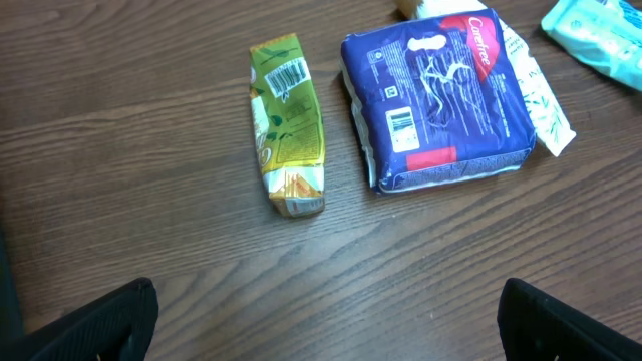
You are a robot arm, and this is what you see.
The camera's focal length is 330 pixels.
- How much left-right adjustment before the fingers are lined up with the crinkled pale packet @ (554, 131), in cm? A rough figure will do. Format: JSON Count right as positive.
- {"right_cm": 19}
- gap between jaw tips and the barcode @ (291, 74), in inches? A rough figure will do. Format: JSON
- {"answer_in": 7}
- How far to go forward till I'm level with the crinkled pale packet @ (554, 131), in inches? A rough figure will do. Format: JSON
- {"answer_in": 7}
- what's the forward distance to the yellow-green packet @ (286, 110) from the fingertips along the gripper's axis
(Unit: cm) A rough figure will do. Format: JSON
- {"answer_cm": 18}
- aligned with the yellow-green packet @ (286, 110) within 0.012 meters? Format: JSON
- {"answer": false}
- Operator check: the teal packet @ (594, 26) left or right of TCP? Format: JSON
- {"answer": "right"}
